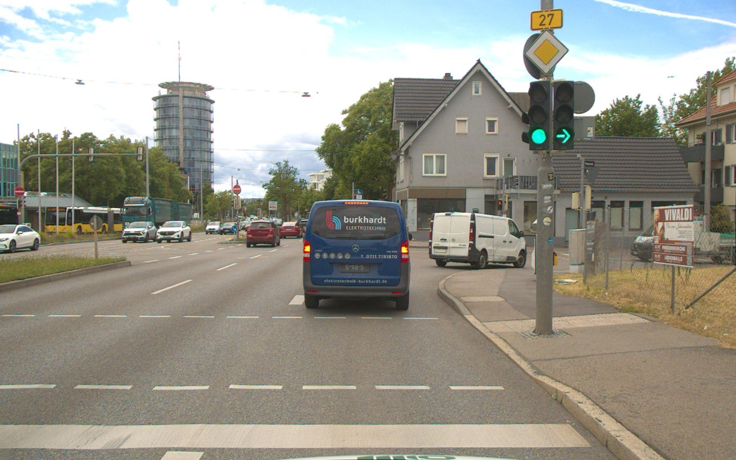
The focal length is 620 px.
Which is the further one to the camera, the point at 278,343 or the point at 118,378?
the point at 278,343

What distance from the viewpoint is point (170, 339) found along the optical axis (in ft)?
26.4

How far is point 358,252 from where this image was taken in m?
9.91

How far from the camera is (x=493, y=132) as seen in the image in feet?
144

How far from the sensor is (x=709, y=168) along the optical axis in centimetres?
3982

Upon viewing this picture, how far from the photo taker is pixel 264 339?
812 cm

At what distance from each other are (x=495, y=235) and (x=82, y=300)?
50.1ft

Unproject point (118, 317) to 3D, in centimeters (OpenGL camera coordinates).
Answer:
(-404, -138, -977)

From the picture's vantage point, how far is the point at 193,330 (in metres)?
8.82

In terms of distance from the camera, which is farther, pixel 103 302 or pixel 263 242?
pixel 263 242

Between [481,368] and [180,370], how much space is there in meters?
3.21

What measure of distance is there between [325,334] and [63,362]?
3343mm

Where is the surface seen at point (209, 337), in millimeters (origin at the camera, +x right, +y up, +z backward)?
(-2205, -1418, -8269)

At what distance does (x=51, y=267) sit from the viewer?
628 inches

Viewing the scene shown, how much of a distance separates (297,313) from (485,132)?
35.4 meters

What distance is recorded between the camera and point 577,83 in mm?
8269

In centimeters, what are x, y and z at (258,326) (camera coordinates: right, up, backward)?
(-171, -142, -921)

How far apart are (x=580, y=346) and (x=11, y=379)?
6.19 meters

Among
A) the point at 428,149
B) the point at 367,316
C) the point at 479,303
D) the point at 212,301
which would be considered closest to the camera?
the point at 367,316

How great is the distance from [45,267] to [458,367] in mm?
13120

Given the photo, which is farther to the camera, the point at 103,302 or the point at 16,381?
the point at 103,302

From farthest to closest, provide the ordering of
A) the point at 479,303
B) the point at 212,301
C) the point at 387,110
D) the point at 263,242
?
the point at 387,110
the point at 263,242
the point at 212,301
the point at 479,303

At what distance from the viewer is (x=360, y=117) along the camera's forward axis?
61169 mm
